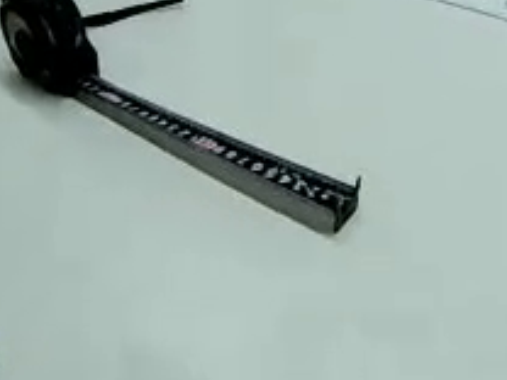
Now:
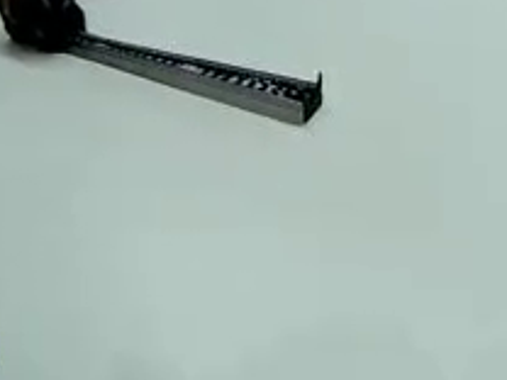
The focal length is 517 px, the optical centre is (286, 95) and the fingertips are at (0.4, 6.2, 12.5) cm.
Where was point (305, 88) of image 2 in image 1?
[339, 191]
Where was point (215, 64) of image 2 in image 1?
[238, 143]
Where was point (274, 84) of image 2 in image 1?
[303, 179]
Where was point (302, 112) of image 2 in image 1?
[333, 221]
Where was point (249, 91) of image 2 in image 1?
[275, 185]
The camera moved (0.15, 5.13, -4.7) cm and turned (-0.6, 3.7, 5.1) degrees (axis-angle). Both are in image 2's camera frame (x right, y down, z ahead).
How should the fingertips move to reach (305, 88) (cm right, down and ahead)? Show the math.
Match in image 1: (339, 191)
Lens distortion: small
Corrected for the turn = (339, 191) rotated by (0.6, -3.7, -5.1) degrees = (313, 181)
Shift in y = 181 − 88 = 93 px
Pixels from centre = 181 − 95 = 86 px
Depth = (focal length × move down − pixels from centre × move ahead) ÷ shift = (517 × 5.13 − 86 × (-4.7)) ÷ 93 = (2652.21 − (-404.2)) ÷ 93 = 3056.41 ÷ 93 = 32.9 cm
Right of the camera = (x − centre x) × depth ÷ focal length = (305 − 286) × 32.9 ÷ 517 = 1.2 cm
Down from the camera = (y − centre y) × depth ÷ focal length = (88 − 95) × 32.9 ÷ 517 = -0.4 cm
From the fingertips = (right, down, depth) − fingertips = (1.2, -0.4, 32.9) − (0.4, 6.2, 12.5) = (0.8, -6.6, 20.4) cm
Would closing now pinch that exact spot? no
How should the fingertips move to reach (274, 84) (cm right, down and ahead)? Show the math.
Match in image 1: (303, 179)
Lens distortion: small
Corrected for the turn = (303, 179) rotated by (0.6, -3.7, -5.1) degrees = (277, 173)
Shift in y = 173 − 84 = 89 px
Pixels from centre = 173 − 95 = 78 px
Depth = (focal length × move down − pixels from centre × move ahead) ÷ shift = (517 × 5.13 − 78 × (-4.7)) ÷ 89 = (2652.21 − (-366.6)) ÷ 89 = 3018.81 ÷ 89 = 33.9 cm
Right of the camera = (x − centre x) × depth ÷ focal length = (274 − 286) × 33.9 ÷ 517 = -0.8 cm
Down from the camera = (y − centre y) × depth ÷ focal length = (84 − 95) × 33.9 ÷ 517 = -0.7 cm
From the fingertips = (right, down, depth) − fingertips = (-0.8, -0.7, 33.9) − (0.4, 6.2, 12.5) = (-1.2, -6.9, 21.4) cm
Would closing now pinch that exact spot? no
